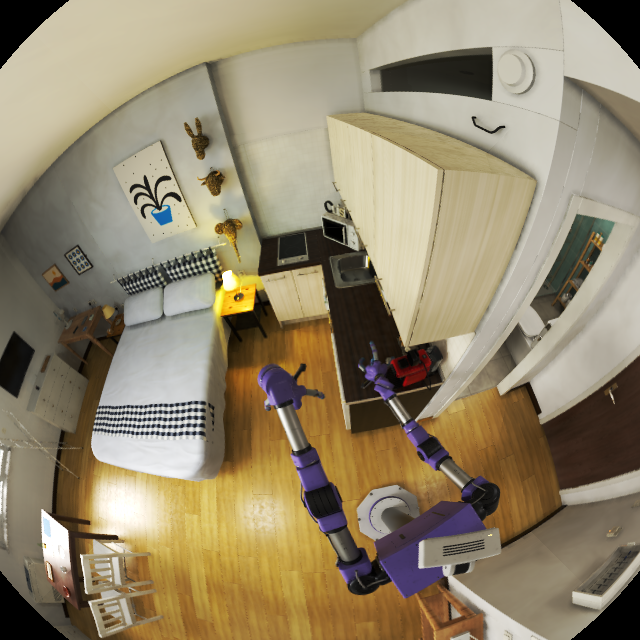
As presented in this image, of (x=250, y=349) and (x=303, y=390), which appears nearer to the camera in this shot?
(x=303, y=390)

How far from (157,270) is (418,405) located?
2991 mm

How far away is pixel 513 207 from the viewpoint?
0.474 m

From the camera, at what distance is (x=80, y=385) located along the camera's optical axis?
8.271 ft

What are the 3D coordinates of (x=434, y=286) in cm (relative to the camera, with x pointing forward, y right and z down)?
(69.4, 35.2, -10.3)

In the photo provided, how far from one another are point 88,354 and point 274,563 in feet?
15.120

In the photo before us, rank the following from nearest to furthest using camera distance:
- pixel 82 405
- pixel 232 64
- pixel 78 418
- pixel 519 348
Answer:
pixel 232 64
pixel 519 348
pixel 78 418
pixel 82 405

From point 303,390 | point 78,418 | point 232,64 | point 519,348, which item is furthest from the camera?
point 78,418

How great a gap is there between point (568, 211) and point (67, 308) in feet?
18.090

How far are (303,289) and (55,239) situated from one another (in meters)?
3.421

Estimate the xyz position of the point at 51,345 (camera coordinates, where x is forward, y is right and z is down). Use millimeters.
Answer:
(2285, -4475, 425)

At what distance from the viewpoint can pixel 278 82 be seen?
1321 millimetres

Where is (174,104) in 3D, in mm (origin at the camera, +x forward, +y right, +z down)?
(1190, -1191, -1764)

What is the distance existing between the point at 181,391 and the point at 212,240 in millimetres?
1543

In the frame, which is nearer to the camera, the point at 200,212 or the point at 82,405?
the point at 200,212

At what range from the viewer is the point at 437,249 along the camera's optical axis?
584mm

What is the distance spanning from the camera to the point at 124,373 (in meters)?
2.054

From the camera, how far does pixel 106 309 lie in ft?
7.887

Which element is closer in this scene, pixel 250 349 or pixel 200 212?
pixel 200 212

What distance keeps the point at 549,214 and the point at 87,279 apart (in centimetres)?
436.0

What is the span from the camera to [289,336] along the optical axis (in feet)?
9.223

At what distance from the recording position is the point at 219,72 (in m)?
1.145

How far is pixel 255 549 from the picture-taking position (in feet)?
4.622
